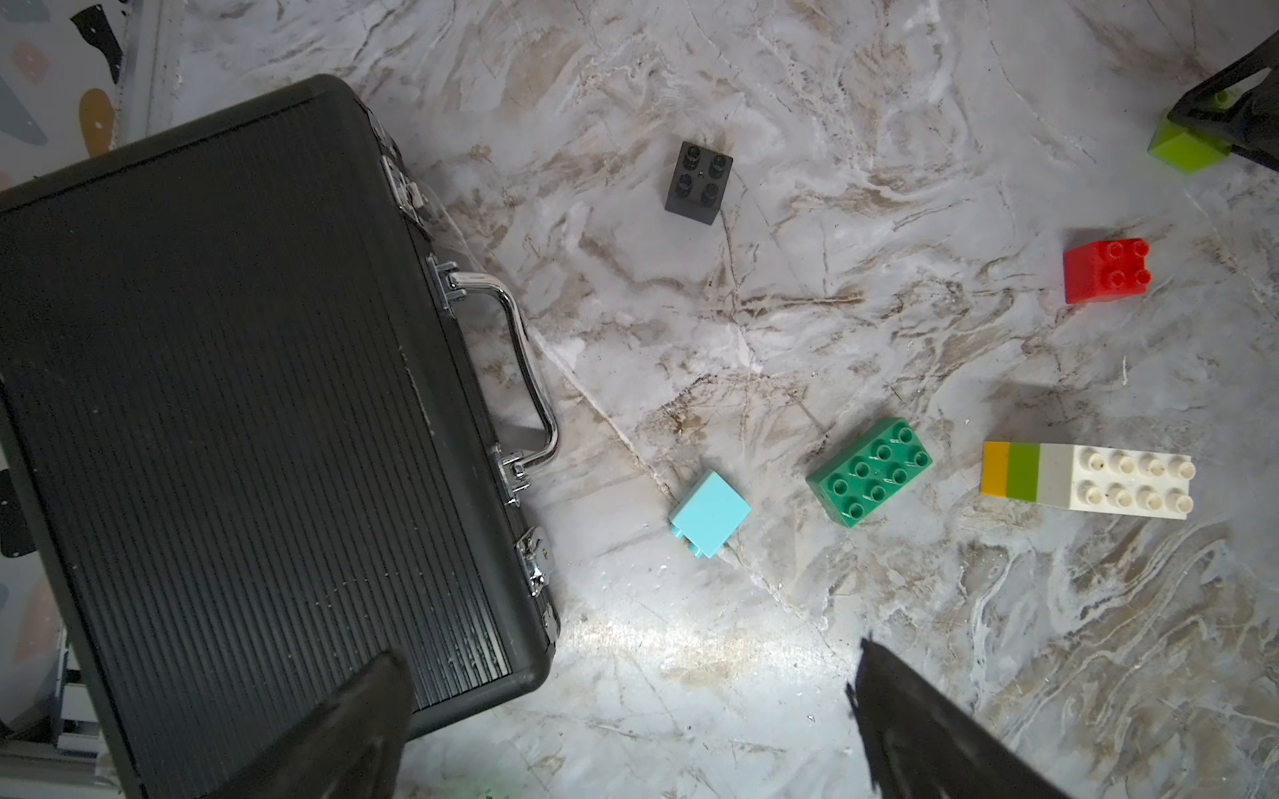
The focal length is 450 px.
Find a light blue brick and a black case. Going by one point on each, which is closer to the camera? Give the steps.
Light blue brick: at (713, 511), depth ≈ 26.6 cm
Black case: at (268, 481), depth ≈ 21.1 cm
Comparison: 21.1 < 26.6
Answer: black case
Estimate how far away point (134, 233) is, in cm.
21.1
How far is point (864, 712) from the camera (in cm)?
9.0
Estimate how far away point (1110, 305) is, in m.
0.29
